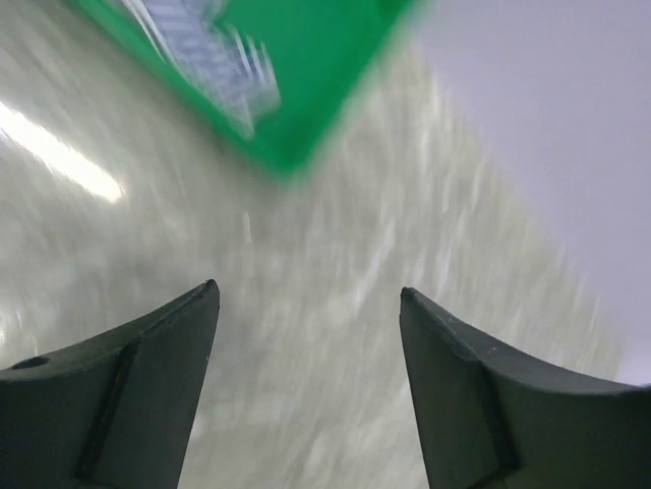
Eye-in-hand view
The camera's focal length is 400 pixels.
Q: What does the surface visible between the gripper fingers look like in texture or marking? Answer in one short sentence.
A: It is greyish with blurry, pale, mottled streaks.
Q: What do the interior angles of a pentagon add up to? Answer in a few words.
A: 540 degrees
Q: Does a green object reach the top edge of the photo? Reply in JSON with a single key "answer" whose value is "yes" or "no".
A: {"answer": "yes"}
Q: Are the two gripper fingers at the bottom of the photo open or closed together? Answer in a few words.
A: Open, with a gap between
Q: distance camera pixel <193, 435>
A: Approximately 34.8cm.
